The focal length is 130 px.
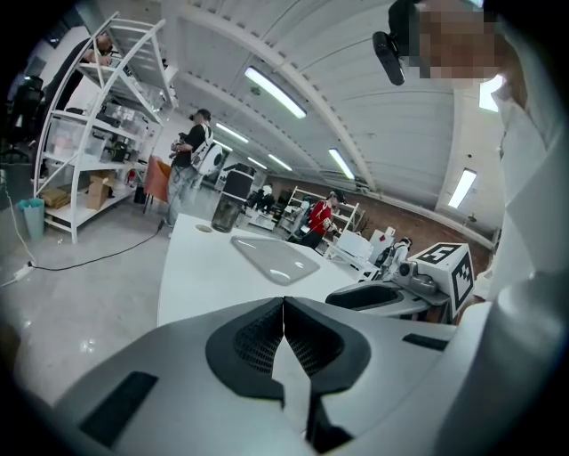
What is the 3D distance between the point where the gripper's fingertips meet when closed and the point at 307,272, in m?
0.40

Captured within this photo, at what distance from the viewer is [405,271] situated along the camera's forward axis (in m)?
0.15

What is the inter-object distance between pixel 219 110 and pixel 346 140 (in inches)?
159.80

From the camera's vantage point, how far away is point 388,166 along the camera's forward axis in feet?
8.42

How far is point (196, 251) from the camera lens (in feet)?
0.96

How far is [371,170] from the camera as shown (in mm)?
3139

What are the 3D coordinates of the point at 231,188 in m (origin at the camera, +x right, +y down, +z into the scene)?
(-0.179, -0.141, 0.431)

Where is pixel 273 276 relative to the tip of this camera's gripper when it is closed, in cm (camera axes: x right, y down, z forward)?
(-3.7, 7.5, 24.8)

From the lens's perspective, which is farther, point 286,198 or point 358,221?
point 286,198

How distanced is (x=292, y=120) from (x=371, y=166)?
2.32 m

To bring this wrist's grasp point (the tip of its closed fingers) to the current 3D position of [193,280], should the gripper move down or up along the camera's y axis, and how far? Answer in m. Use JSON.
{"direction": "down", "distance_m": 0.038}

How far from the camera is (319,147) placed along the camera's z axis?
344.8 centimetres

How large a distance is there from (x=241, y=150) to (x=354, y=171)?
470.7cm

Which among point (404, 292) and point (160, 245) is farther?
point (160, 245)

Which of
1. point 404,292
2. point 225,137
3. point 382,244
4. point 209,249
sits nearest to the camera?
point 404,292

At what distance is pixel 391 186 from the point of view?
10.565 feet

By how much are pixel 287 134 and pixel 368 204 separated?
132.51 inches

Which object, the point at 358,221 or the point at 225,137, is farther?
the point at 225,137

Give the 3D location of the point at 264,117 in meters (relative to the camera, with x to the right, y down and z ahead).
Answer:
(-0.538, -3.099, 3.051)

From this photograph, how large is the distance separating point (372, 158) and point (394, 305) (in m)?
3.68

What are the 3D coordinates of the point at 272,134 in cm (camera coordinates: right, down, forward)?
(-38.2, -315.5, 388.5)

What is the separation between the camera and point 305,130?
2949 millimetres

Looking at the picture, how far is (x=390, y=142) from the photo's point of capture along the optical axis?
1862 mm

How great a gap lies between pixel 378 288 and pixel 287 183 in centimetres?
610.6

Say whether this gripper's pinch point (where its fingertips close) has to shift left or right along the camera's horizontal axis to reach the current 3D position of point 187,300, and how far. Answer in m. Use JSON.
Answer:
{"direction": "left", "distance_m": 0.156}

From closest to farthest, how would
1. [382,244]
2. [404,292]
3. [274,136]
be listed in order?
[404,292], [382,244], [274,136]

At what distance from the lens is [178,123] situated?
3366 mm
